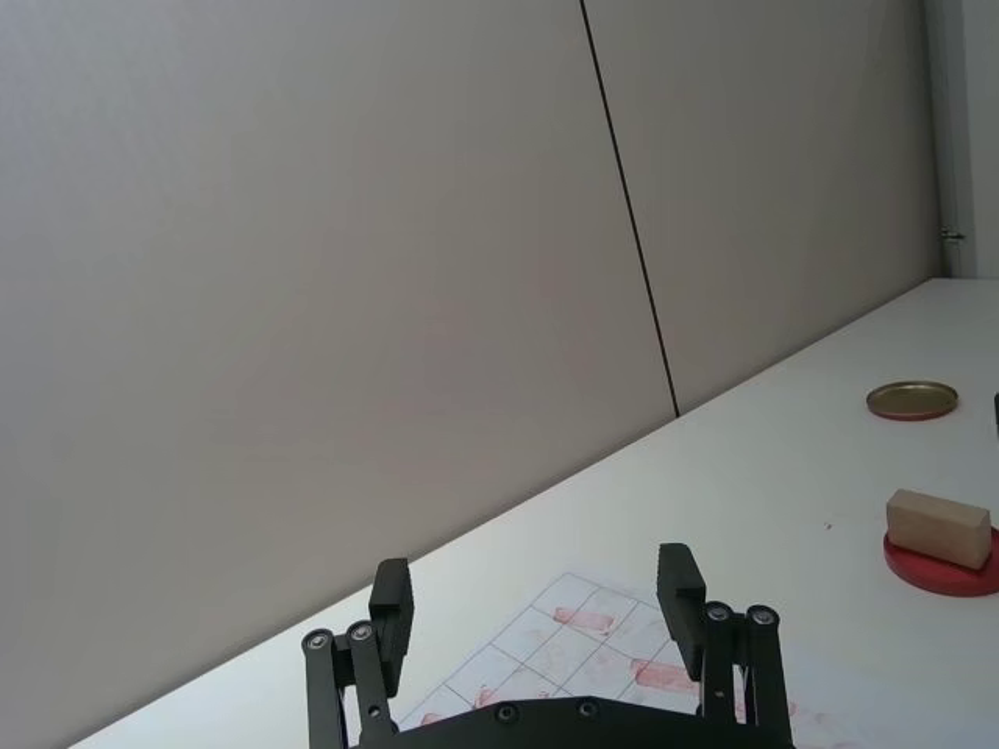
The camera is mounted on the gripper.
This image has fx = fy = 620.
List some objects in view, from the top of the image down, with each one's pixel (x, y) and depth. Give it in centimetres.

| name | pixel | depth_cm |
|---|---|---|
| gold jar lid | [917, 400] | 51.9 |
| wooden block | [951, 531] | 32.6 |
| red lid | [931, 575] | 33.3 |

